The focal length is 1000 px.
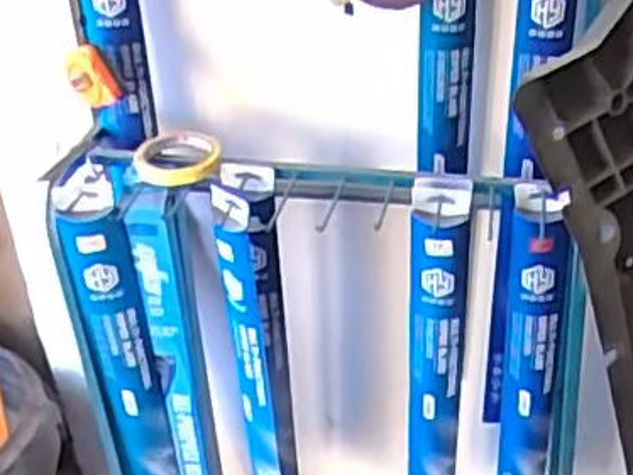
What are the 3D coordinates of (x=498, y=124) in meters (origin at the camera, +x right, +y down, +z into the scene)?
(0.211, -0.132, 1.156)

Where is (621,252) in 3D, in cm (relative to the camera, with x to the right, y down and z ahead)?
(31.8, 1.6, 102.5)

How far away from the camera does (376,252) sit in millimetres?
1290

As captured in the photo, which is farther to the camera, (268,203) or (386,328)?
(386,328)

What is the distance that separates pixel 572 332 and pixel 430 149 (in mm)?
274

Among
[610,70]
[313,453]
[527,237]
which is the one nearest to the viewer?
[610,70]

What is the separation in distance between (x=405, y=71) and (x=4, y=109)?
20.89 inches

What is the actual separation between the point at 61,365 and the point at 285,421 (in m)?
0.458

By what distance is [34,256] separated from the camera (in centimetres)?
147.0

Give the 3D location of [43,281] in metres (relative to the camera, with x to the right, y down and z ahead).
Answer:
(-0.402, 0.065, 1.505)

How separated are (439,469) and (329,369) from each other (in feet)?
0.916

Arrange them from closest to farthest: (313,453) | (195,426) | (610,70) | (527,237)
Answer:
(610,70) < (527,237) < (195,426) < (313,453)

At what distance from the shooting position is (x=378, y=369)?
1.463 meters

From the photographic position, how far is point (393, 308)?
4.477 feet

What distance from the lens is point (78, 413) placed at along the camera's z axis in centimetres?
167.1

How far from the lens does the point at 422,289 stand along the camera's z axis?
1.128 metres

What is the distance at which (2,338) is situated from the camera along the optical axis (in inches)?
69.46

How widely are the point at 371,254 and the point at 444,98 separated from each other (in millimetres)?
241

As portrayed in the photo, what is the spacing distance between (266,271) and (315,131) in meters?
0.192

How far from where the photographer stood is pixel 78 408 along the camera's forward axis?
5.449ft

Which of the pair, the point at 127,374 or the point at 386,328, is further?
the point at 386,328

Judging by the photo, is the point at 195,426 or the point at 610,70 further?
the point at 195,426

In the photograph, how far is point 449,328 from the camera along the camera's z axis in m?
1.159
